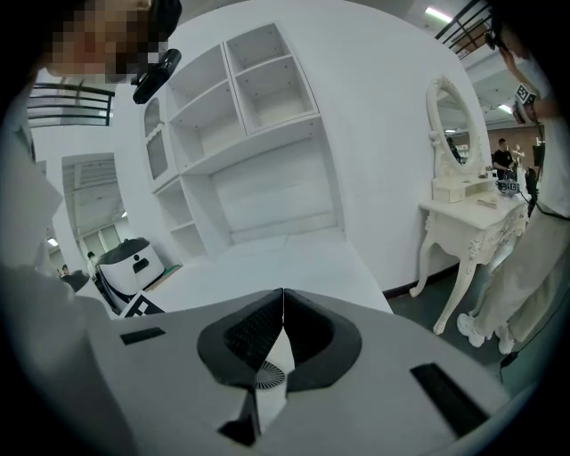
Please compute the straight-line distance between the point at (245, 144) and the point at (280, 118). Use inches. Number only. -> 11.8
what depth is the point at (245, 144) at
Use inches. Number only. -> 19.7
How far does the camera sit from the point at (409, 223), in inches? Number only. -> 26.1
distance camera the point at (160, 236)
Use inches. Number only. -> 41.8
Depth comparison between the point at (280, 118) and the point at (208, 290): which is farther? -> point at (280, 118)
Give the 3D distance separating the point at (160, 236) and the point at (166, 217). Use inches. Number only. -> 26.0
